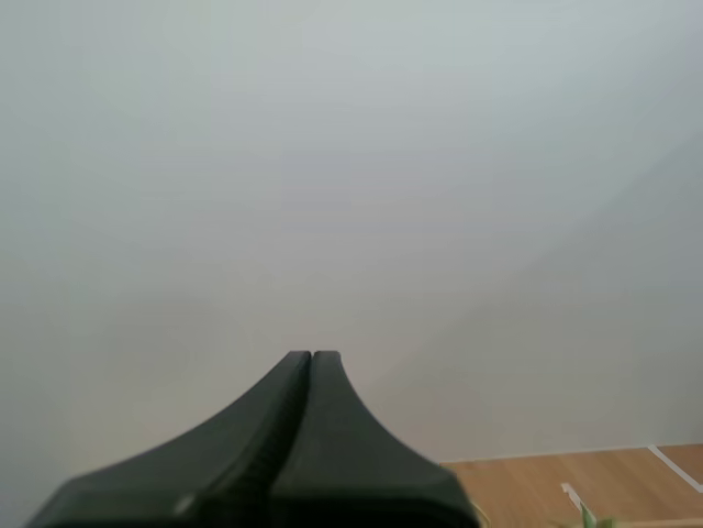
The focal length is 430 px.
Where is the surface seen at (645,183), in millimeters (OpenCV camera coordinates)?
(366, -95, 540)

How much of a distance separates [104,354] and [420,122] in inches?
19.25

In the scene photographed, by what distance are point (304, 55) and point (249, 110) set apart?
8.7 centimetres

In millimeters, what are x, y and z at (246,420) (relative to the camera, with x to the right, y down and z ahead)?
(-19, 29, 75)

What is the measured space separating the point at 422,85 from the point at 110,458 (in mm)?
630

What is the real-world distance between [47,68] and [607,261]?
0.704 meters

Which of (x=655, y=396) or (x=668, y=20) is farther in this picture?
(x=655, y=396)

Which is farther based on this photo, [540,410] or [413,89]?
[540,410]

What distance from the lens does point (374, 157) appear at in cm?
51.0

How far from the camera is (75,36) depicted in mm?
455

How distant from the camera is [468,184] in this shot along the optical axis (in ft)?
1.721

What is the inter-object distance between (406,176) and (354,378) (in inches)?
10.75

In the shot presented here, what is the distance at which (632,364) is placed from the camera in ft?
1.956

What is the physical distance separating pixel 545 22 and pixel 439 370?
1.459 feet

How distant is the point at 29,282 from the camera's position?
51.5cm

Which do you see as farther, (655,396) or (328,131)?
(655,396)

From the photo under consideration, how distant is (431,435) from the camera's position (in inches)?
23.64

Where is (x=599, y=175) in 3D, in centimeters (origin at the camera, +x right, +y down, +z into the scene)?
(30.4, -10.3, 53.3)

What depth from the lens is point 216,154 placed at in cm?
49.6

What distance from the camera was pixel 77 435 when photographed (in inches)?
22.30

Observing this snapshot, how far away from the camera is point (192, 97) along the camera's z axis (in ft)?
1.574
